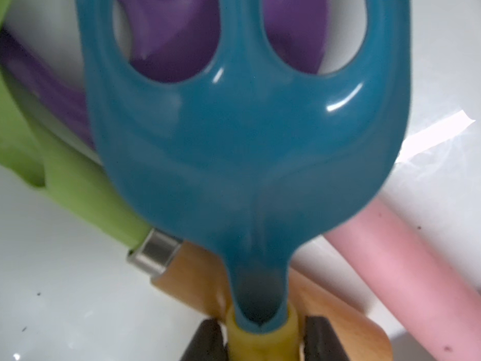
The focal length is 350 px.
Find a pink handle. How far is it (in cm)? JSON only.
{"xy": [443, 311], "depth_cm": 9.7}
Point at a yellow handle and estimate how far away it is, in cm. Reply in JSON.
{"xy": [264, 356], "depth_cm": 7.5}
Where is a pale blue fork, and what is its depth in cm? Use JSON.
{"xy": [247, 155], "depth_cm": 7.3}
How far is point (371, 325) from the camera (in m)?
0.110
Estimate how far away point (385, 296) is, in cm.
9.8
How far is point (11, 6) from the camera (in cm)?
8.0
